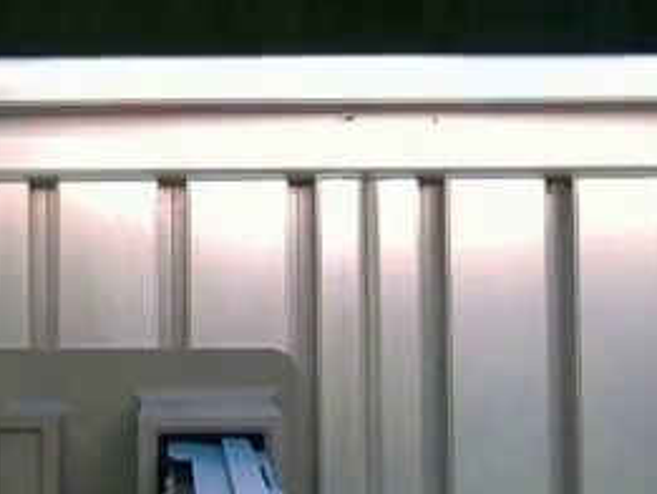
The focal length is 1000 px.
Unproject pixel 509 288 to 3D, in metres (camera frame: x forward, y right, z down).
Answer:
(0.319, 0.055, 0.013)

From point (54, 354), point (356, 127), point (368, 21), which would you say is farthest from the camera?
point (368, 21)

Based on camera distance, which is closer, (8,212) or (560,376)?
(8,212)

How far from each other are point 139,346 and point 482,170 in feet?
0.389

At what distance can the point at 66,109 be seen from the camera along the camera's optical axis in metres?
0.298

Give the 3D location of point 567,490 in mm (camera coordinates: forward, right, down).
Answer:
(320, 72, 75)

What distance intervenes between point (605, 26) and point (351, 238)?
969mm

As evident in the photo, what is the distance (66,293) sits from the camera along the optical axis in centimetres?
29.6

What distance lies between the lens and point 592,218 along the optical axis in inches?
12.75

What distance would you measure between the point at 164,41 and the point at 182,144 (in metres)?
0.843

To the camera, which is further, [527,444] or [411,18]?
[411,18]

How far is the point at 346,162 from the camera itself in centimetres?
31.2

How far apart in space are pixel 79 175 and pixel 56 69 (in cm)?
3.3

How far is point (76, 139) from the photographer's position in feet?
0.979

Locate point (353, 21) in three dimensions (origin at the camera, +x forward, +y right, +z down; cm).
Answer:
(114.6, 2.6, -25.5)

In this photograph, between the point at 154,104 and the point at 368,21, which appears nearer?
the point at 154,104

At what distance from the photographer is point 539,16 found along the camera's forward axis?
118.4 centimetres

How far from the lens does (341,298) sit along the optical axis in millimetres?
310

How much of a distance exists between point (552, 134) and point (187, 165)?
0.114 metres

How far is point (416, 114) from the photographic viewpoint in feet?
1.037

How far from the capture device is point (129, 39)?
1.104 meters

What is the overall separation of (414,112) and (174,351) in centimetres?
10.4

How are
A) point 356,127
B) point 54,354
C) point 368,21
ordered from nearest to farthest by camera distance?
point 54,354
point 356,127
point 368,21
